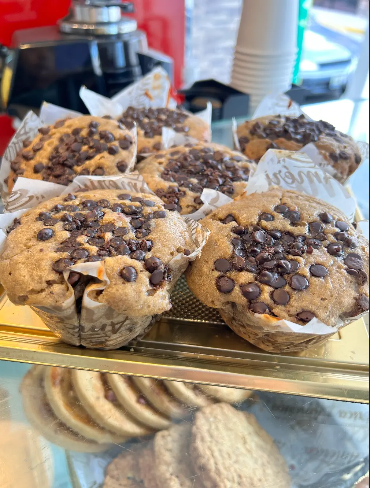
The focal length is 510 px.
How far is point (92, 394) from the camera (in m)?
0.287
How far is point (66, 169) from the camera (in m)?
0.347
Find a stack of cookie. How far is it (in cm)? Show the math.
Pixel: (108, 406)
Edge pixels: (25, 408), (249, 395)
Apparent size = sqrt((249 - 25)^2 + (408 - 395)^2) = 224 px
Physical size ≈ 12.6 cm
Distance from the camera = focal length * physical size / apparent size = 510 * 12.6 / 224 = 28.7 cm
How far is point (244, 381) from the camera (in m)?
0.286
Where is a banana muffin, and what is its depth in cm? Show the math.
Pixel: (74, 151)
Edge pixels: (10, 164), (133, 139)
Apparent size = sqrt((133 - 10)^2 + (164 - 139)^2) = 126 px
Physical size ≈ 8.7 cm
Distance from the camera = focal length * physical size / apparent size = 510 * 8.7 / 126 = 35.2 cm
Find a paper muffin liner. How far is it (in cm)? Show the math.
Pixel: (144, 99)
Edge pixels: (80, 89), (211, 120)
Apparent size = sqrt((211 - 80)^2 + (120 - 89)^2) = 135 px
Physical size ≈ 11.9 cm
Distance from the camera = focal length * physical size / apparent size = 510 * 11.9 / 135 = 45.0 cm
